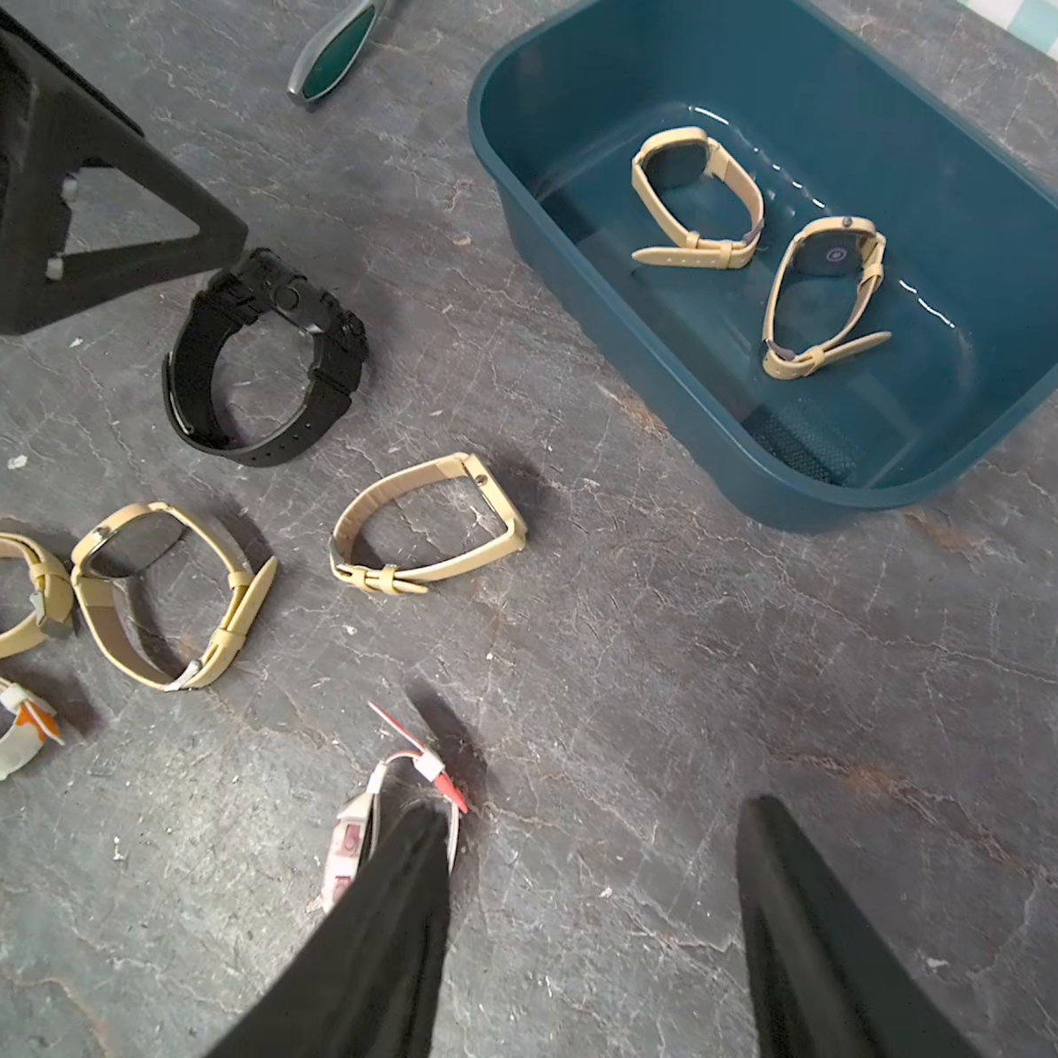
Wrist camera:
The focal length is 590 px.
1. Pushing a blind up over this picture from the bottom, which disappears first: the beige square-faced watch at <398, 582> or the black watch at <257, 288>?
the beige square-faced watch
2. To centre the dark teal storage box at <992, 302>, which direction would be productive to pan, right or left?
right
3. In a NumPy image array indexed as img[row, col] with row 0 at the top, is the row index of the black watch at <257, 288> larger than that of the beige square-faced watch at <398, 582>?
no
